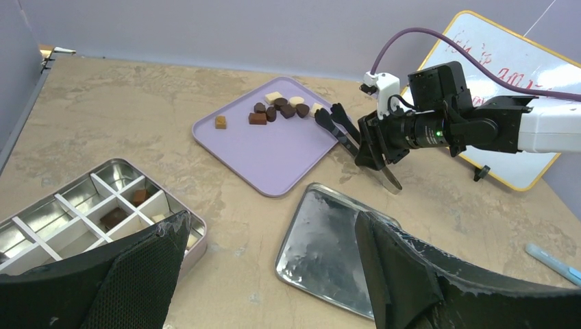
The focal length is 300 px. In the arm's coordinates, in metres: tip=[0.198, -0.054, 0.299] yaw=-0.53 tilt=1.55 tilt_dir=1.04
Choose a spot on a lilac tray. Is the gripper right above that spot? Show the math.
Lilac tray: at (271, 153)
Going straight down, the gripper lands: below the image
Offset right in the image ~ 0.029 m
Offset up in the image ~ 0.311 m
Image right, in the arm's axes = (cos(yaw), sin(yaw)) = (cos(-0.53), sin(-0.53)) = (0.863, -0.506)
Image up, in the arm's axes = (-sin(yaw), cos(yaw)) = (0.506, 0.863)
Move = offset right * image right + offset up * image up = 0.029 * (0.863, -0.506) + 0.311 * (0.506, 0.863) = (0.182, 0.254) m
New position = tip + move = (0.198, -0.054) + (0.182, 0.254) = (0.380, 0.200) m
Length of the move = sqrt(0.182**2 + 0.254**2) = 0.312 m
Lined up (within 0.02 m)? 0.312 >= 0.02, so no
